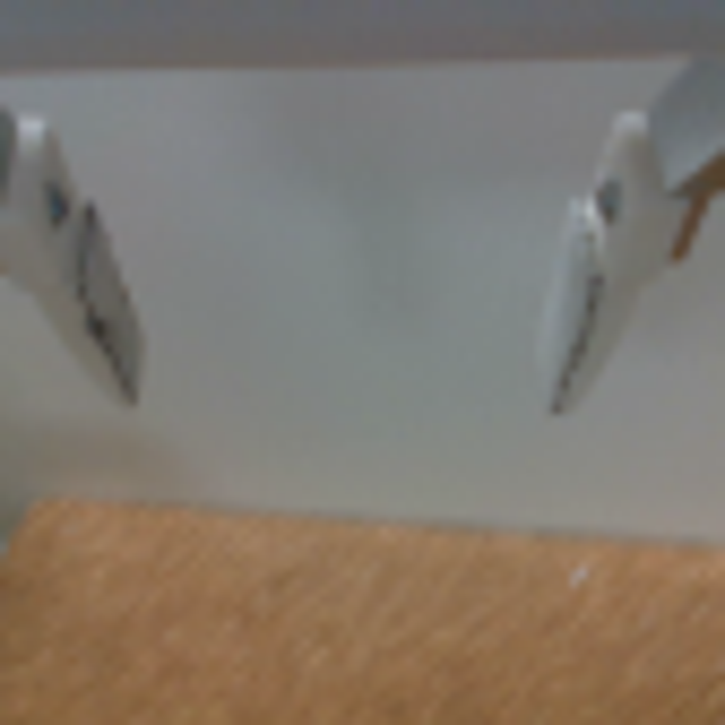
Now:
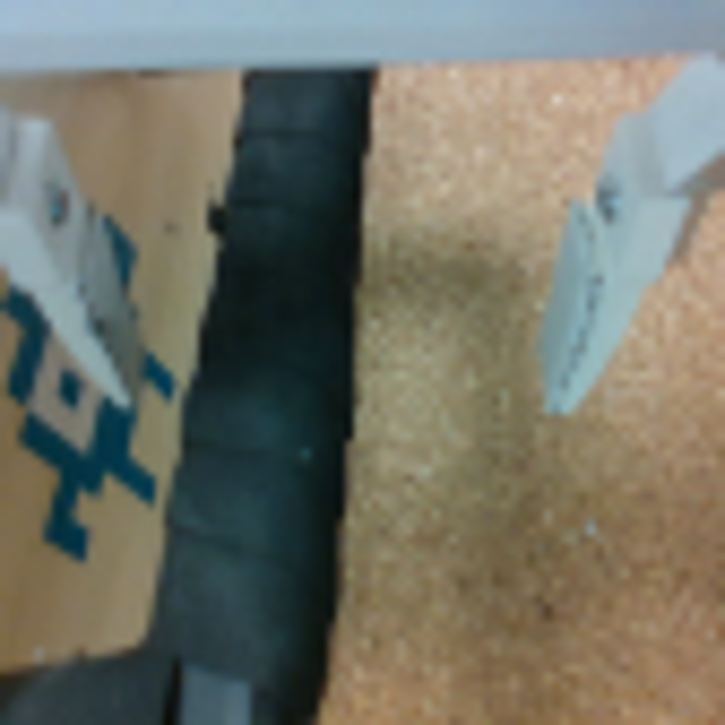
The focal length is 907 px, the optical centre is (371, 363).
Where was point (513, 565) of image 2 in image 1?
out of view
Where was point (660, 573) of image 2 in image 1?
out of view
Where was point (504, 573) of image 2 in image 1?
out of view
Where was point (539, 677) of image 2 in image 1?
out of view
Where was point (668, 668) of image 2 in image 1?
out of view
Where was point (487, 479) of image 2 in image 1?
out of view
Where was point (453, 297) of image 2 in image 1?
out of view
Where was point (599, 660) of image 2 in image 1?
out of view
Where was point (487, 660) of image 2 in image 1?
out of view
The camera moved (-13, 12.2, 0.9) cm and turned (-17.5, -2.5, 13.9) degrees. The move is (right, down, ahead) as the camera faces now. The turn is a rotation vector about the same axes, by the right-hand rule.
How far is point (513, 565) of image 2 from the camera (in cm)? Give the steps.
Match in image 1: out of view, so can't triangulate
Depth ≈ 28.5 cm
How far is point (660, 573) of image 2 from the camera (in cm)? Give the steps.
Match in image 1: out of view, so can't triangulate
Depth ≈ 27.1 cm
